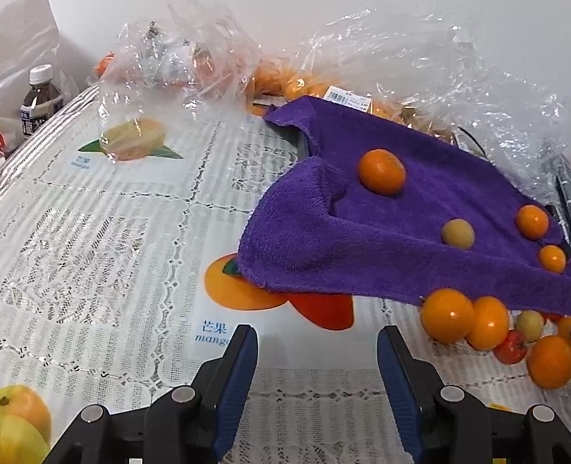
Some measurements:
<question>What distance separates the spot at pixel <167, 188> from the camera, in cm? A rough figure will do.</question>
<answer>21 centimeters</answer>
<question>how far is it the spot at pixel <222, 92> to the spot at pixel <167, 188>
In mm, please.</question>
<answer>147 millimeters</answer>
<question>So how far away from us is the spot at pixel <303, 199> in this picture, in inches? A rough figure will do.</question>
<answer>7 inches</answer>
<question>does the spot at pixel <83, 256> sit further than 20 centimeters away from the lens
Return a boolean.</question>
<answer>false</answer>
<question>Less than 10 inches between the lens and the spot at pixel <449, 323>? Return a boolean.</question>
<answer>true</answer>
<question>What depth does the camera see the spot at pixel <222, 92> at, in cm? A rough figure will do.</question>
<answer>30 centimeters</answer>
